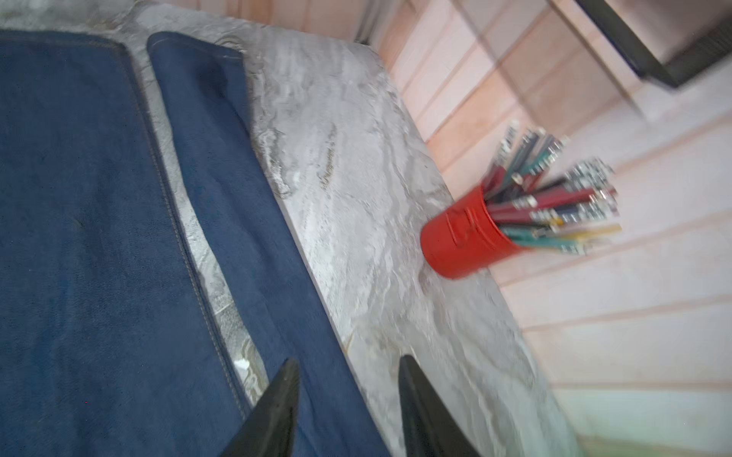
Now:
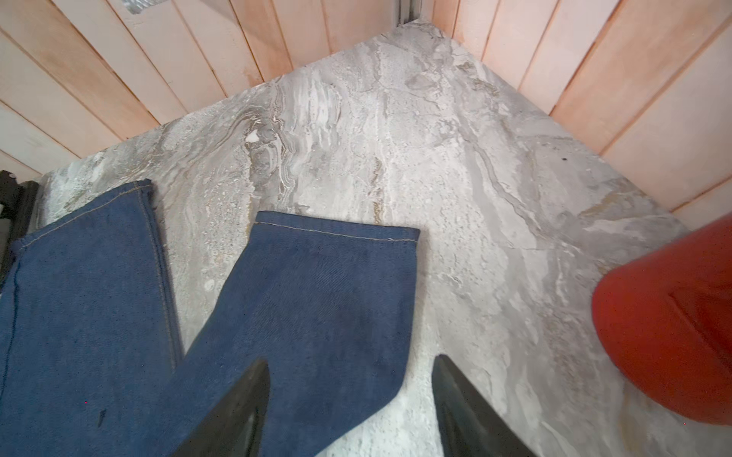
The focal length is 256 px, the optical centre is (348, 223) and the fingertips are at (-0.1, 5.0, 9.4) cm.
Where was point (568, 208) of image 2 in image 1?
[422, 188]
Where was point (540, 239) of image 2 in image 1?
[408, 198]
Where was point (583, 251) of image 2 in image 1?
[423, 209]
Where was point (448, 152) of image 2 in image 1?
[375, 139]
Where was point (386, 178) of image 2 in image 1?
[338, 138]
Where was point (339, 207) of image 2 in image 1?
[306, 143]
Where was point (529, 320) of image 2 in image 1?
[396, 231]
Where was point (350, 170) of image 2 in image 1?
[316, 122]
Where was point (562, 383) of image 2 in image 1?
[403, 257]
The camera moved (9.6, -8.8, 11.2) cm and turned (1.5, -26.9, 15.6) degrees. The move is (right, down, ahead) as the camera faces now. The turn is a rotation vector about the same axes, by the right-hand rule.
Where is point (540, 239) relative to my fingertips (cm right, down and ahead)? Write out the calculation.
Same point in image 1: (408, 198)
Lens distortion: small
Without the rotation = (408, 198) rotated by (-1.5, 26.9, -15.6) degrees = (549, 161)
Parallax in y = 161 - 239 = -78 px
Pixels from centre = 161 - 223 = -62 px
Depth = (focal length * move down - pixels from centre * move ahead) / parallax = (256 * (-8.8) - (-62) * 11.2) / (-78) = (-2252.8 - (-694.4)) / (-78) = -1558.4 / (-78) = 20.0 cm
Right of the camera = (x - centre x) * depth / focal length = (540 - 348) * 20.0 / 256 = 15.0 cm
Down from the camera = (y - centre y) * depth / focal length = (239 - 223) * 20.0 / 256 = 1.2 cm
Offset = (right, down, depth) - fingertips = (15.0, 1.2, 20.0) - (-0.1, 5.0, 9.4) = (15.1, -3.8, 10.6) cm
Between the fingers? no
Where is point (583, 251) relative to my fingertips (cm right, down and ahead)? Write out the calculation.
Same point in image 1: (423, 209)
Lens distortion: small
Without the rotation = (423, 209) rotated by (-1.5, 26.9, -15.6) degrees = (577, 167)
Parallax in y = 167 - 251 = -84 px
Pixels from centre = 167 - 223 = -56 px
Depth = (focal length * move down - pixels from centre * move ahead) / parallax = (256 * (-8.8) - (-56) * 11.2) / (-84) = (-2252.8 - (-627.2)) / (-84) = -1625.6 / (-84) = 19.4 cm
Right of the camera = (x - centre x) * depth / focal length = (583 - 348) * 19.4 / 256 = 17.8 cm
Down from the camera = (y - centre y) * depth / focal length = (251 - 223) * 19.4 / 256 = 2.1 cm
Offset = (right, down, depth) - fingertips = (17.8, 2.1, 19.4) - (-0.1, 5.0, 9.4) = (17.9, -2.9, 10.0) cm
Between the fingers? no
